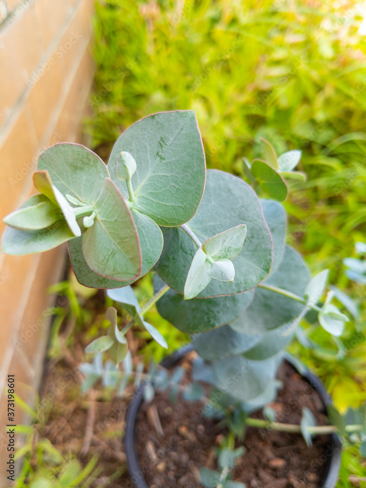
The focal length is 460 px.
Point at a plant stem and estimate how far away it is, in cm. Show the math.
Position in the image: (298, 427)
Opposite edges: (245, 422), (359, 430)
Size in pixels = √((359 - 245)² + (430 - 422)²) = 114 px
Real size ≈ 10.4 cm
Depth = focal length · real size / size in pixels = 460 · 10.4 / 114 = 42.0 cm
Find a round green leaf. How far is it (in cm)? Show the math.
Position in the image: (215, 221)
Opposite edges: (182, 293), (252, 189)
Size in pixels = √((252 - 182)² + (293 - 189)²) = 125 px
Real size ≈ 6.6 cm
Depth = focal length · real size / size in pixels = 460 · 6.6 / 125 = 24.3 cm
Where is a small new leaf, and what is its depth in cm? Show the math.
Position in the image: (56, 198)
Opposite edges: (36, 171), (80, 234)
Size in pixels = √((80 - 36)² + (234 - 171)²) = 77 px
Real size ≈ 3.2 cm
Depth = focal length · real size / size in pixels = 460 · 3.2 / 77 = 19.1 cm
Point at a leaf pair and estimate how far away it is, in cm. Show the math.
Position in the image: (152, 186)
Opposite edges: (104, 287), (187, 110)
Size in pixels = √((187 - 104)² + (287 - 110)²) = 195 px
Real size ≈ 9.5 cm
Depth = focal length · real size / size in pixels = 460 · 9.5 / 195 = 22.4 cm
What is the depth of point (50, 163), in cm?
21.3
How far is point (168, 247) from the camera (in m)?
0.247
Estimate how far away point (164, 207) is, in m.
0.227
